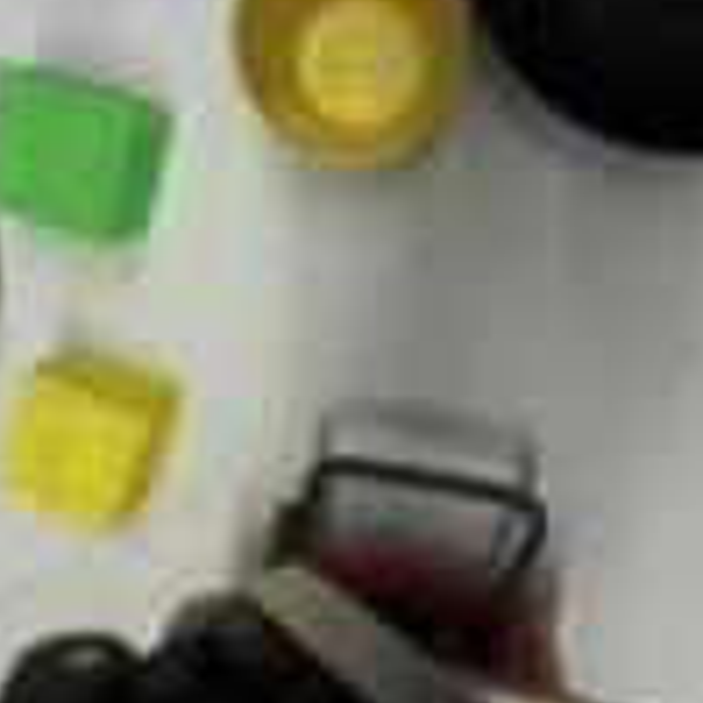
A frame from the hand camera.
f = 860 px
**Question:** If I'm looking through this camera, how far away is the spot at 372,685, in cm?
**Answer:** 8.7 cm

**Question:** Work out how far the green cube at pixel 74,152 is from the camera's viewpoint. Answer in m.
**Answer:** 0.346 m

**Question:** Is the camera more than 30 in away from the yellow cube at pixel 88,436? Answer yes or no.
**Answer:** no

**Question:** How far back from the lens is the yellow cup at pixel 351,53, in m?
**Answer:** 0.374 m

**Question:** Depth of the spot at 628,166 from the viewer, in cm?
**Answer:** 37.8 cm

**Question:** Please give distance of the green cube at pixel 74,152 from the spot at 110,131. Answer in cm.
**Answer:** 1.7 cm

